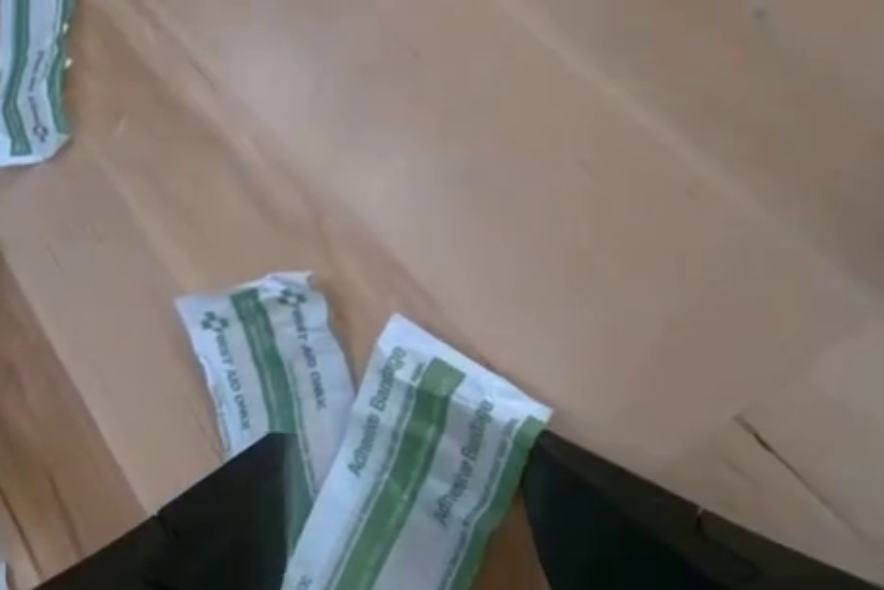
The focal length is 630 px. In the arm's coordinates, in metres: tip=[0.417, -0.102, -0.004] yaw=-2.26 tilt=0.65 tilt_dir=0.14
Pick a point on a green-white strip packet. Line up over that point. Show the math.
Green-white strip packet: pixel (409, 507)
Spot straight below the gripper: (434, 451)
Gap right in the picture ≈ -0.005 m
Gap up in the picture ≈ -0.011 m
Picture right, in the arm's axes = (cos(yaw), sin(yaw)) = (cos(-2.26), sin(-2.26)) = (-0.636, -0.772)
Picture up, in the arm's axes = (-sin(yaw), cos(yaw)) = (0.772, -0.636)
Move = gap right · picture right + gap up · picture up = -0.005 · (-0.636, -0.772) + (-0.011) · (0.772, -0.636) = (-0.005, 0.011) m
Target = tip + move = (0.417, -0.102) + (-0.005, 0.011) = (0.412, -0.091) m
Distance to move = √((-0.005)² + 0.011²) = 0.012 m
Lined up before moving (within 0.02 m)? 0.012 < 0.02, so yes
